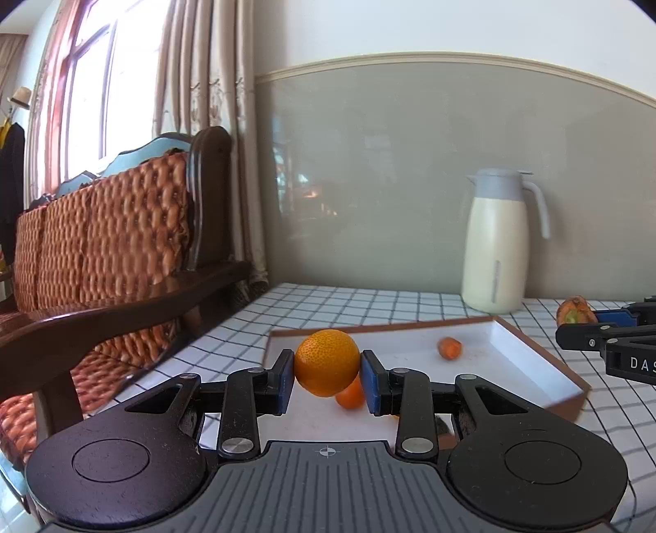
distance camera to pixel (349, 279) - 74.5 cm
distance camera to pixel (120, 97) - 95.4 cm
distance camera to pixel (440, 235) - 65.0 cm
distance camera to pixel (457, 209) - 62.3 cm
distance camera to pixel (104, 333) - 33.9 cm
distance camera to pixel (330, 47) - 61.4 cm
